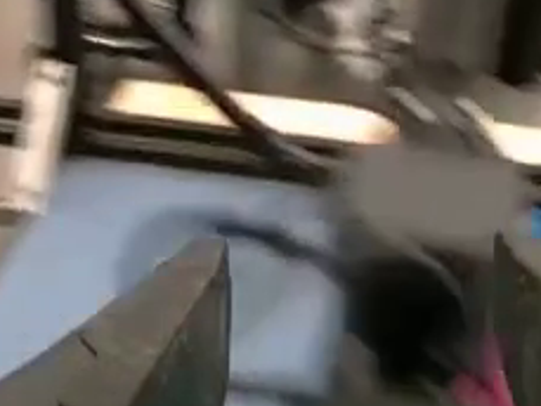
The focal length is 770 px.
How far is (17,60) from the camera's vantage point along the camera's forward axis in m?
2.882

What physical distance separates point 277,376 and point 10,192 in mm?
396

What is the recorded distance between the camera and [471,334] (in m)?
0.253

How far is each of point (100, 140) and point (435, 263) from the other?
2.148 feet

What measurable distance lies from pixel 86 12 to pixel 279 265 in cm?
31.2

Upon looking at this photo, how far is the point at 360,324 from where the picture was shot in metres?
0.256

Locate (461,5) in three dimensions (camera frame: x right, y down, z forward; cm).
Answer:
(10.9, -11.2, 42.8)

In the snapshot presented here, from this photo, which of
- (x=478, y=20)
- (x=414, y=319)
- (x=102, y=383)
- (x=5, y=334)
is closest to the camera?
(x=102, y=383)

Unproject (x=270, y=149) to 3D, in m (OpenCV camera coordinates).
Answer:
(0.000, -0.058, 0.823)

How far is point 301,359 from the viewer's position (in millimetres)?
607

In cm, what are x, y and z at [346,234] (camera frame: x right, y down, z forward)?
(2.4, 1.0, 24.1)

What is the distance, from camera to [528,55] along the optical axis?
2.929m

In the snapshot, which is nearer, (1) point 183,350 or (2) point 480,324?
(1) point 183,350

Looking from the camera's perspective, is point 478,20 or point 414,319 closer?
point 414,319

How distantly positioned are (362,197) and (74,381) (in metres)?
0.181

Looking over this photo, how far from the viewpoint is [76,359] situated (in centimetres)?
7.2

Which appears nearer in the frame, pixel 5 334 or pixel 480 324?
pixel 480 324

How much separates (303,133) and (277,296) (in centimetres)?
27.8

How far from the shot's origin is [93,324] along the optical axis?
0.080 meters

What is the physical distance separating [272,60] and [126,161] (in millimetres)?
2050

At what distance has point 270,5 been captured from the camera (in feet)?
9.671

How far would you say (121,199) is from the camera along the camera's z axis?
2.550 ft

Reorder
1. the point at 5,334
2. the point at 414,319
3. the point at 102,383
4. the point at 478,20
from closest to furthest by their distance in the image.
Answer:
the point at 102,383
the point at 414,319
the point at 478,20
the point at 5,334
